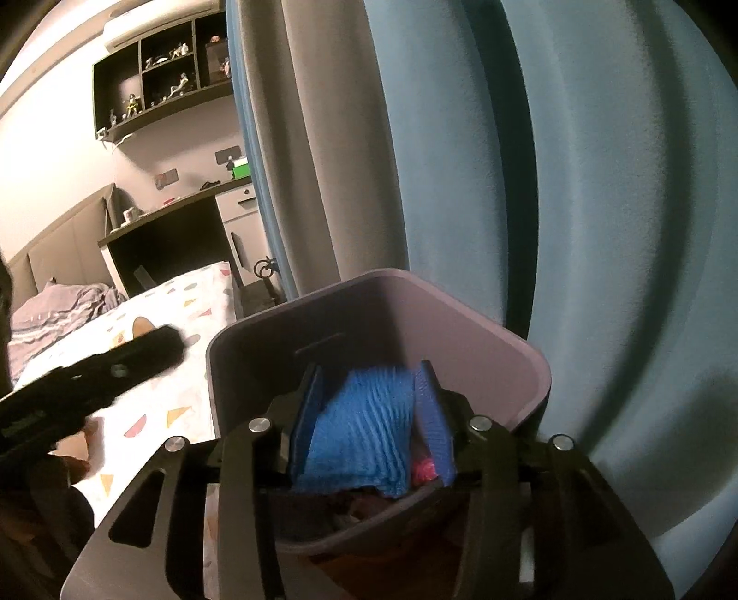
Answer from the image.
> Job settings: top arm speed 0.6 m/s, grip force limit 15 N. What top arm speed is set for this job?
0.6 m/s
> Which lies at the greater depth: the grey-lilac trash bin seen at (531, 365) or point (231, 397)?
point (231, 397)
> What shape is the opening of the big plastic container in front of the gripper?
A rectangle with rounded corners
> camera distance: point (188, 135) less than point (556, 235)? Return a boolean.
false
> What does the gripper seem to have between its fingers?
A blue ribbed cloth
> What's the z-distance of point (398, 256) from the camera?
36.4 cm
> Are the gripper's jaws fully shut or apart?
Apart, partly open
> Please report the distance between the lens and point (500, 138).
17.0 cm
